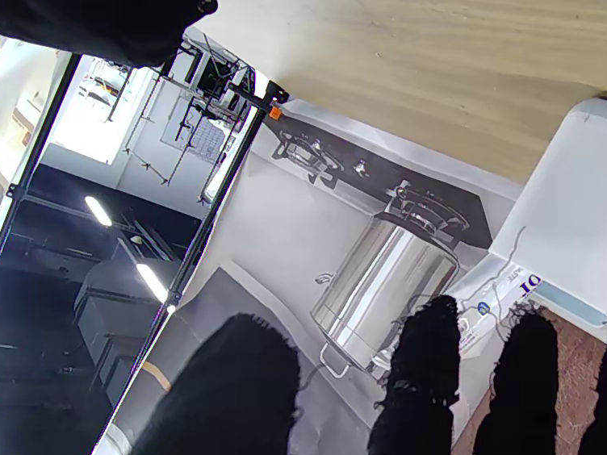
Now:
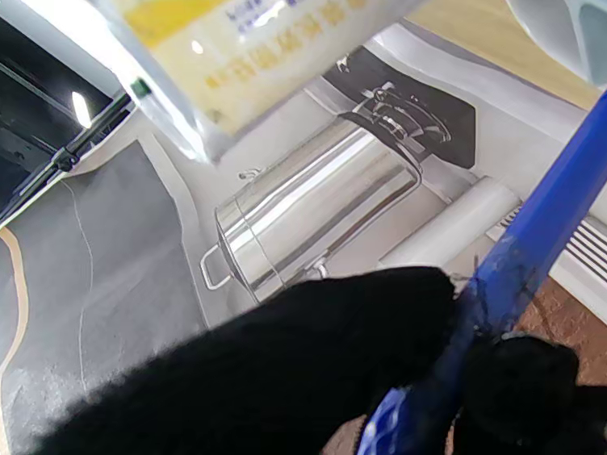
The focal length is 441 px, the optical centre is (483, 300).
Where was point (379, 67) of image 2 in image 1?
[391, 167]
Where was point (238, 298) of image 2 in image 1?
[362, 380]
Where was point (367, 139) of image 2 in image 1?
[407, 236]
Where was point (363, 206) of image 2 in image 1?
[422, 291]
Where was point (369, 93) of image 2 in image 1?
[392, 193]
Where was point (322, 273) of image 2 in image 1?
hidden
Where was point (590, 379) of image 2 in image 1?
out of view
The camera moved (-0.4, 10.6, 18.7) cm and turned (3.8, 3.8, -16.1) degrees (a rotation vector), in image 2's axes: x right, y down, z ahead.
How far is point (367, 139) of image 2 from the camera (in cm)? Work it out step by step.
Match in image 1: (407, 236)
Lens distortion: small
Without the rotation = (407, 236) rotated by (-3.8, -3.8, 16.1) degrees = (395, 242)
Shift in y = 242 - 139 = 103 px
Pixels from centre = 242 - 300 = -58 px
Depth = (focal length · move down - pixels from centre · move ahead) / shift = (441 · 10.6 - (-58) · 18.7) / 103 = (4674.6 - (-1084.6)) / 103 = 5759.2 / 103 = 55.9 cm
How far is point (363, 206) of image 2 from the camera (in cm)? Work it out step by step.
Match in image 1: (422, 291)
Lens distortion: small
Without the rotation = (422, 291) rotated by (-3.8, -3.8, 16.1) degrees = (393, 299)
Shift in y = 299 - 206 = 93 px
Pixels from centre = 299 - 300 = -1 px
Depth = (focal length · move down - pixels from centre · move ahead) / shift = (441 · 10.6 - (-1) · 18.7) / 93 = (4674.6 - (-18.7)) / 93 = 4693.3 / 93 = 50.5 cm
